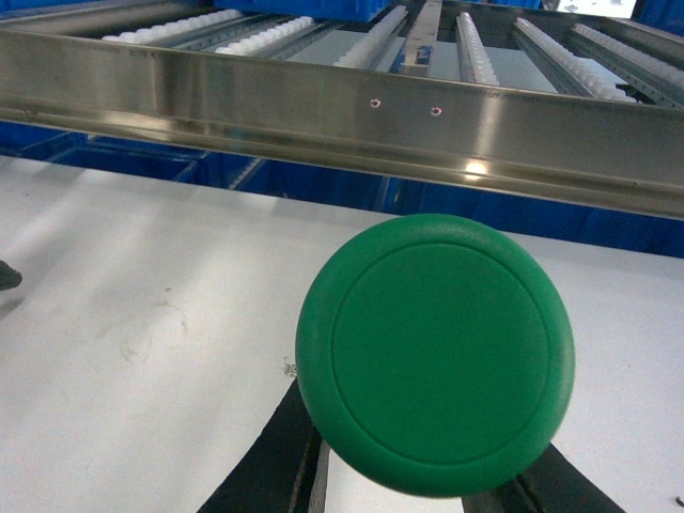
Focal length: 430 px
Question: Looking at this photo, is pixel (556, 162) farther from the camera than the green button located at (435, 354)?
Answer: Yes

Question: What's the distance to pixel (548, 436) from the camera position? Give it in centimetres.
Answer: 6.3 cm

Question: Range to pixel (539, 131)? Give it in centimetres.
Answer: 38.0 cm

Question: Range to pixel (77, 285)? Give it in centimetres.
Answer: 42.1 cm

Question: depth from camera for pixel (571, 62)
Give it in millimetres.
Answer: 680 mm

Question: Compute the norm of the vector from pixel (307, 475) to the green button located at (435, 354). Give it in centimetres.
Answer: 2.7 cm

